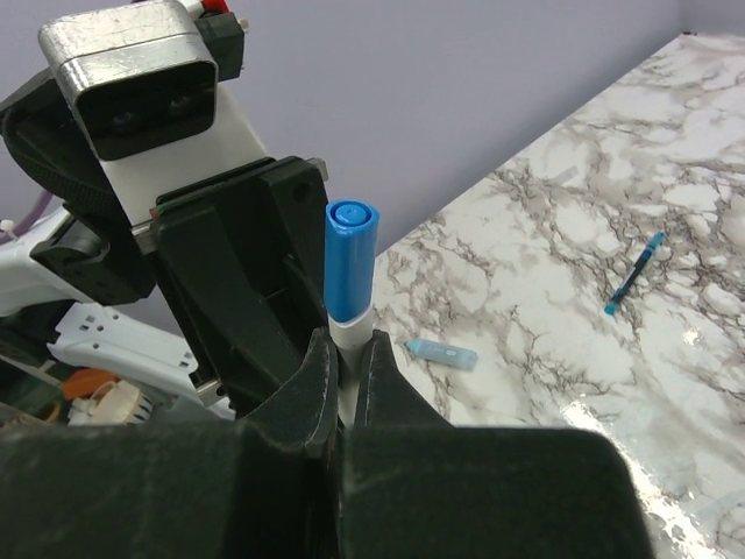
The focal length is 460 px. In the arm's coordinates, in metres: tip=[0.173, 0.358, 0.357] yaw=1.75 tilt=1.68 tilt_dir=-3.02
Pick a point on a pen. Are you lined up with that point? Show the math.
Pen: pixel (611, 308)
Spot straight below the gripper: below the picture
Error right in the picture: about 0.115 m
Error up in the picture: about 0.235 m
Picture right, in the arm's axes = (cos(yaw), sin(yaw)) = (cos(1.75), sin(1.75)) = (-0.178, 0.984)
Picture up, in the arm's axes = (-sin(yaw), cos(yaw)) = (-0.984, -0.178)
Move = error right * picture right + error up * picture up = 0.115 * (-0.178, 0.984) + 0.235 * (-0.984, -0.178) = (-0.252, 0.071) m
Goal = tip + move = (0.173, 0.358) + (-0.252, 0.071) = (-0.079, 0.429) m
Distance to move = sqrt((-0.252)^2 + 0.071^2) = 0.262 m
Lined up (within 0.02 m)? 0.262 >= 0.02, so no
